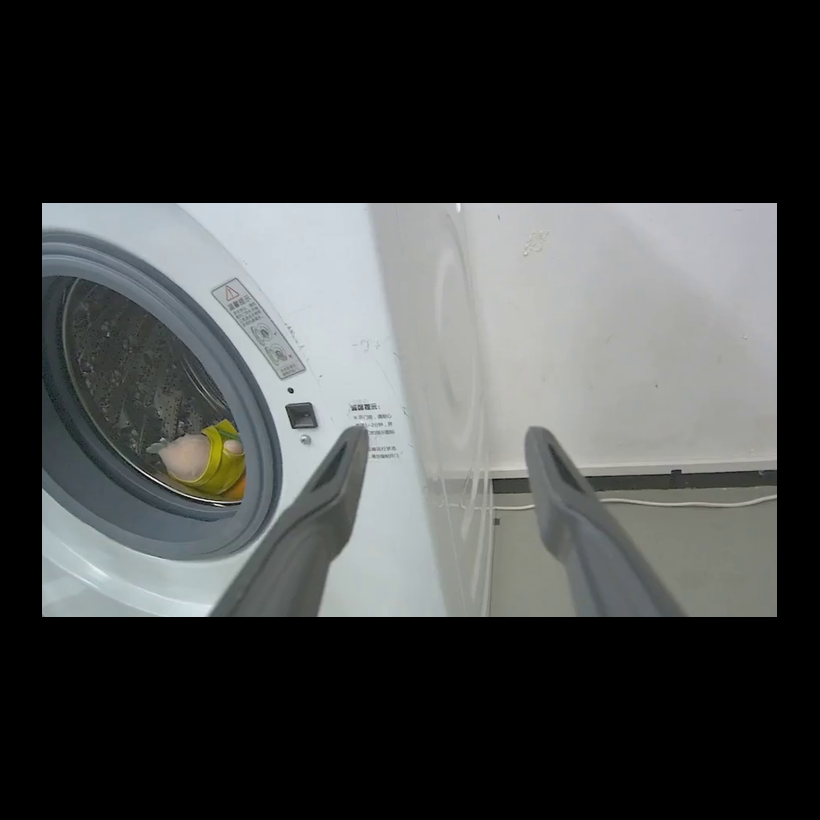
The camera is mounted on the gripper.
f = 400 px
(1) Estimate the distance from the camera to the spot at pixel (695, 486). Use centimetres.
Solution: Around 77.9 centimetres
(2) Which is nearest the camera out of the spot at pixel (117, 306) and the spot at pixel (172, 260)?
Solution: The spot at pixel (172, 260)
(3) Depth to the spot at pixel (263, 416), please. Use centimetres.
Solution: Around 33.9 centimetres
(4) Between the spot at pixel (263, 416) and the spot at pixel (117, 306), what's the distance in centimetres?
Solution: Around 38.5 centimetres
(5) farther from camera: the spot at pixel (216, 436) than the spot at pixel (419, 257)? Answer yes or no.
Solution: Yes
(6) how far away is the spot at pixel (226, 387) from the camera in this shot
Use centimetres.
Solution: Around 32.5 centimetres
